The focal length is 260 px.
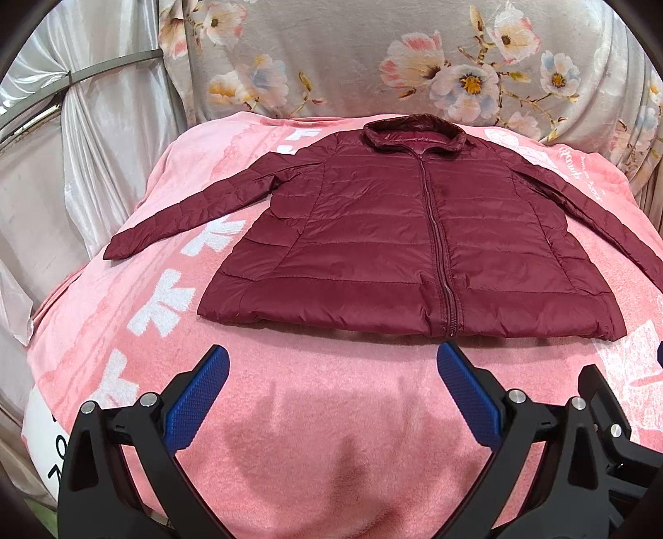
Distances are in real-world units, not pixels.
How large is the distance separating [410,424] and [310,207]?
314 mm

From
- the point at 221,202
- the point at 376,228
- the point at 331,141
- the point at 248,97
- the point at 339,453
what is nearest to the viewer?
the point at 339,453

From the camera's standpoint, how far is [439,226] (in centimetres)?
28.9

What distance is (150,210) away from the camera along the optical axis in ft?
1.624

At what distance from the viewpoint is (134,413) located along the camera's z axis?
0.053m

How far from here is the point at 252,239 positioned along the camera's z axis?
1.084 feet

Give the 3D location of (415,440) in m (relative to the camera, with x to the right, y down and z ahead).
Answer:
(0.065, 0.129, 0.157)

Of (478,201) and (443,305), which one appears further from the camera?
(478,201)

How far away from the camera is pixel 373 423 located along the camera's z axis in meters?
0.173

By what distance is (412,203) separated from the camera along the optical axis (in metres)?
0.334

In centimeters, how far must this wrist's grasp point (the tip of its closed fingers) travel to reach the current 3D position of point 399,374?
10.4

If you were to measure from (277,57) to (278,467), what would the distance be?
85.1 centimetres

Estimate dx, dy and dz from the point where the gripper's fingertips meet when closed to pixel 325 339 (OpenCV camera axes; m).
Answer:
(-0.004, 0.029, 0.103)

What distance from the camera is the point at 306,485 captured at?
0.467 feet

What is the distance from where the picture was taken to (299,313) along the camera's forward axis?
0.220 metres

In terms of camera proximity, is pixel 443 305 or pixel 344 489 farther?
pixel 443 305

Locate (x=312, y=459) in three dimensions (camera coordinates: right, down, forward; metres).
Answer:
(-0.014, 0.145, 0.158)

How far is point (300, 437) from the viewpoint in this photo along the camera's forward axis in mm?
172

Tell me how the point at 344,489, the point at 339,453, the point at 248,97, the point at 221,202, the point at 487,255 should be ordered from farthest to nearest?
1. the point at 248,97
2. the point at 221,202
3. the point at 487,255
4. the point at 339,453
5. the point at 344,489

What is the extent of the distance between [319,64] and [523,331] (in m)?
0.745

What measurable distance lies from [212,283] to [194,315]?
0.045 m

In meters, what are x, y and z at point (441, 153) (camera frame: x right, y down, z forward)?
(0.226, -0.239, 0.445)

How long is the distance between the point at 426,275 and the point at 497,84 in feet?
2.262

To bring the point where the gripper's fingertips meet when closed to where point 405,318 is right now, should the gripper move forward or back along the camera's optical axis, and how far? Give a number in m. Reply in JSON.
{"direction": "forward", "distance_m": 0.072}

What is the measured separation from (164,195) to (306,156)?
14.70 inches

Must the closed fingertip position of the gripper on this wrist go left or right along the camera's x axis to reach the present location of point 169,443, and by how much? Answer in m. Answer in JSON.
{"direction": "left", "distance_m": 0.049}

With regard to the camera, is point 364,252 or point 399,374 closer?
point 399,374
